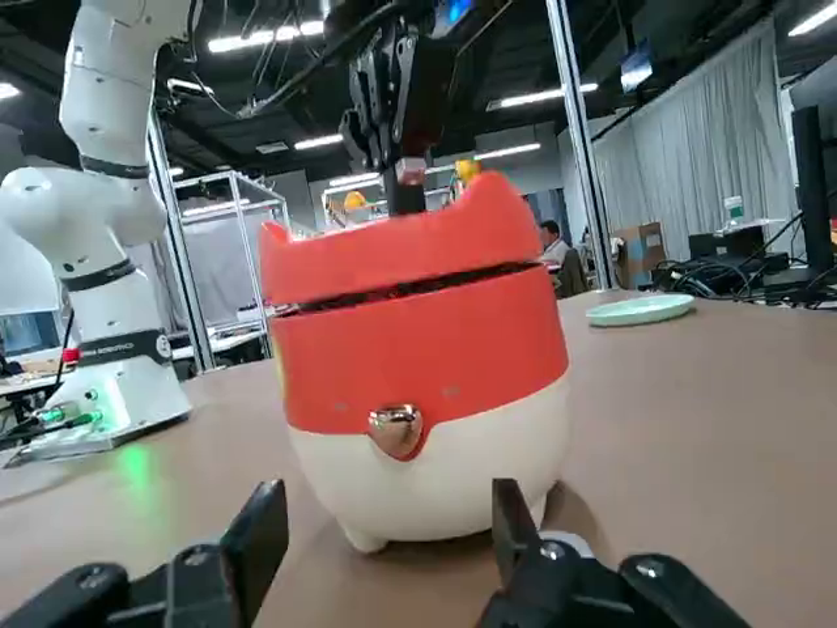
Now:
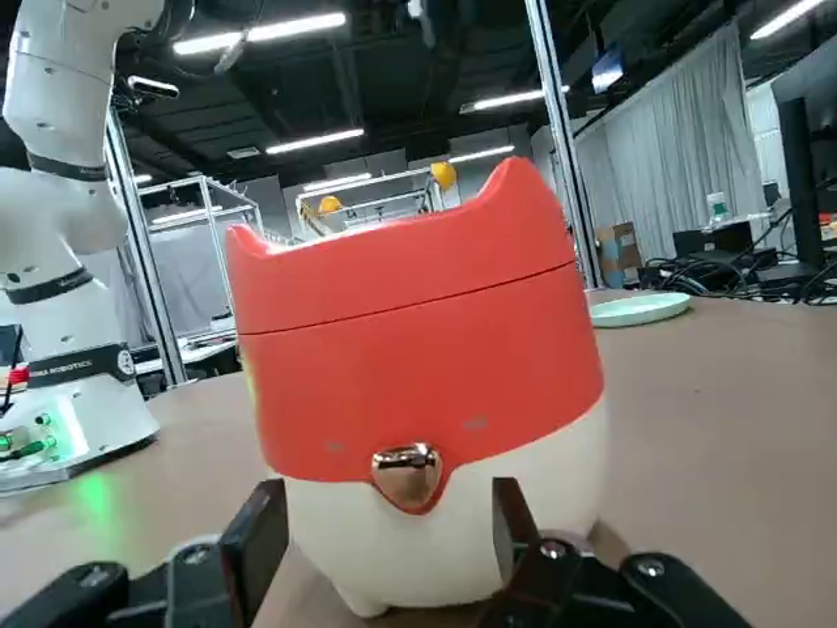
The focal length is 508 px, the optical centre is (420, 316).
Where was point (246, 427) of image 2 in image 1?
[270, 408]
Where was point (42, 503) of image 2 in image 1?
[92, 466]
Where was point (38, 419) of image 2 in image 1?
[87, 394]
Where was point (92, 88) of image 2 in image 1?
[136, 95]
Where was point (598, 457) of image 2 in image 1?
[555, 425]
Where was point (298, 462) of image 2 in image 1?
[312, 418]
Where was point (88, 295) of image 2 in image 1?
[131, 283]
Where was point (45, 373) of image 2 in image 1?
[93, 353]
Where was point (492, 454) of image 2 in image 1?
[465, 415]
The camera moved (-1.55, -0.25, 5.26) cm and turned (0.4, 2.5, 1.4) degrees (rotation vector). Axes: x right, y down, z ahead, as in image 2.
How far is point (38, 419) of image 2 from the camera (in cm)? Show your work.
Match in image 1: (87, 394)
Lens distortion: small
Without the rotation = (87, 394) rotated by (-0.4, -2.5, -1.4) degrees = (56, 409)
Parallax in x = 56 - 38 = 18 px
Pixels from centre = 56 - 420 = -364 px
Depth = (focal length × move right - pixels from centre × move ahead) / parallax = (508 × (-1.55) - (-364) × 5.26) / 18 = (-787.4 - (-1914.64)) / 18 = 1127.24 / 18 = 62.6 cm
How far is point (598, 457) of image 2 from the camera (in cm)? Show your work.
Match in image 1: (555, 425)
Lens distortion: small
Without the rotation = (555, 425) rotated by (-0.4, -2.5, -1.4) degrees = (534, 424)
Parallax in x = 534 - 598 = -64 px
Pixels from centre = 534 - 420 = 114 px
Depth = (focal length × move right - pixels from centre × move ahead) / parallax = (508 × (-1.55) - 114 × 5.26) / (-64) = (-787.4 - 599.64) / (-64) = -1387.04 / (-64) = 21.7 cm
